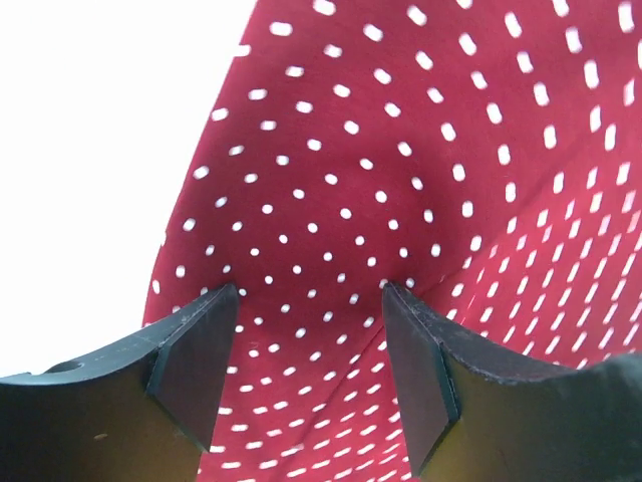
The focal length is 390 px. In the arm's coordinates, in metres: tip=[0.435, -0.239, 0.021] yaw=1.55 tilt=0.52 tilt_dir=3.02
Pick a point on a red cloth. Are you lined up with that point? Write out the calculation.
Red cloth: at (421, 151)
Going straight down, the gripper lands at: (308, 289)
Gap right in the image ≈ 0.038 m
Gap up in the image ≈ 0.052 m
Image right, in the arm's axes = (cos(yaw), sin(yaw)) = (cos(1.55), sin(1.55)) = (0.021, 1.000)
Image up, in the arm's axes = (-sin(yaw), cos(yaw)) = (-1.000, 0.021)
Move = gap right · image right + gap up · image up = 0.038 · (0.021, 1.000) + 0.052 · (-1.000, 0.021) = (-0.051, 0.039) m
Target = tip + move = (0.435, -0.239) + (-0.051, 0.039) = (0.384, -0.200) m
Length of the move = √((-0.051)² + 0.039²) = 0.064 m
Lined up (within 0.02 m)? 0.064 ≥ 0.02, so no
